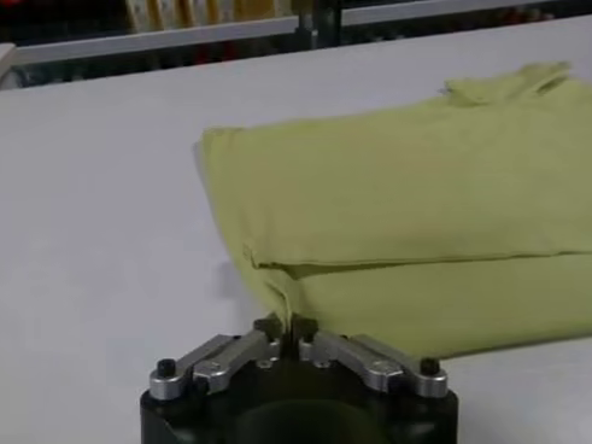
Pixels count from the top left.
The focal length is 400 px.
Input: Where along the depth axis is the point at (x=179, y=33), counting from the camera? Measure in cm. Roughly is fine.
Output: About 99 cm.
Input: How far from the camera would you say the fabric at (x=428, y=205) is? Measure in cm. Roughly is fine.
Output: About 32 cm.
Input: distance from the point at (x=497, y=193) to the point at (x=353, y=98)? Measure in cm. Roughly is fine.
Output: About 23 cm.
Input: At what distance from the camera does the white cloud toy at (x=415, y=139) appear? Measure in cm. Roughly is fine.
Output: Not visible.
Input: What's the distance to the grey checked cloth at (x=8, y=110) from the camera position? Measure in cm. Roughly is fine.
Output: No grey checked cloth visible.
